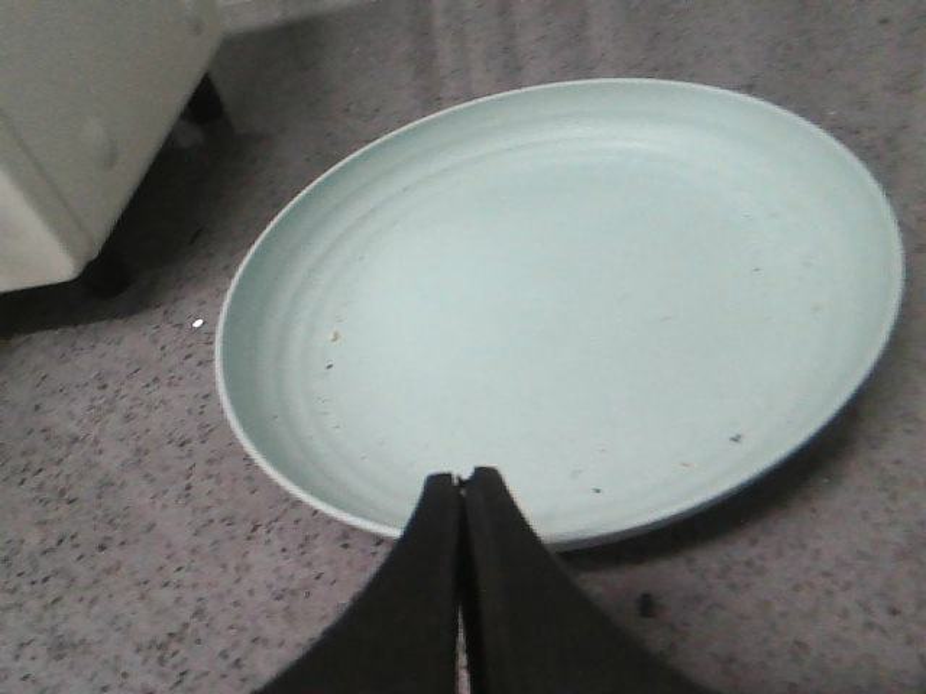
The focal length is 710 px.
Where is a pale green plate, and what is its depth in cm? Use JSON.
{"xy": [579, 289], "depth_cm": 23.9}
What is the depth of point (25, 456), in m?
0.247
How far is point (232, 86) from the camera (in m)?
0.435
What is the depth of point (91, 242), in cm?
26.8
